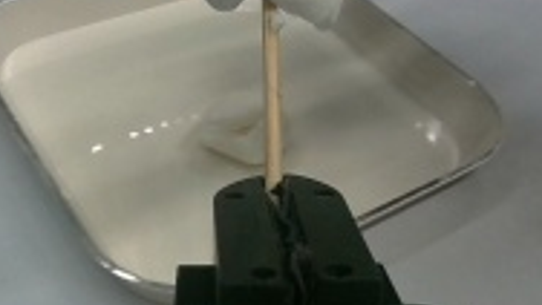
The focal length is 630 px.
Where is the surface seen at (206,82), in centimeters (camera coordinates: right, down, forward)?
(-2.5, -2.7, 24.2)

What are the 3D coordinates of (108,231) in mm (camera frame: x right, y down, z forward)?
(-50, 24, 186)

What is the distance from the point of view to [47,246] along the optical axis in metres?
0.181

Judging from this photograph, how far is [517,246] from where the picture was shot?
208 mm

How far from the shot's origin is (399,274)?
19.3 cm

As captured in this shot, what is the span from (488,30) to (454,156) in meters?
0.093

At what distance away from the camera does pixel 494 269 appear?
7.88 inches

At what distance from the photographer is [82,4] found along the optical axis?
0.828ft

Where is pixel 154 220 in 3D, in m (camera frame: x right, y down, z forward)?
(-0.037, 0.021, 0.192)

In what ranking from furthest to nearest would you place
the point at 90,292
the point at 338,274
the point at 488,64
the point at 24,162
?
the point at 488,64 → the point at 24,162 → the point at 90,292 → the point at 338,274

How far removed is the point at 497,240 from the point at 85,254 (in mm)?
132

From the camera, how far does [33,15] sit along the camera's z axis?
0.241 meters

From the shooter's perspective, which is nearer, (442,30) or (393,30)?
(393,30)

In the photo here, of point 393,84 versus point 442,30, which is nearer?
point 393,84

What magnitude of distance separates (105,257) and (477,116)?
0.464 ft

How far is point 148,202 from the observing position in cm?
19.6

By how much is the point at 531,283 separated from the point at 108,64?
0.168 m

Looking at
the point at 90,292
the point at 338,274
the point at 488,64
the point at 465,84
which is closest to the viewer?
the point at 338,274

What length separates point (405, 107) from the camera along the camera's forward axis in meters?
0.248

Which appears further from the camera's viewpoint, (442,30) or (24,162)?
(442,30)

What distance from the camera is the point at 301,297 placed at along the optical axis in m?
0.080

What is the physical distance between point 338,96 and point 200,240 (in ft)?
0.292

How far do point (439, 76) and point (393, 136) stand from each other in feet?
0.096
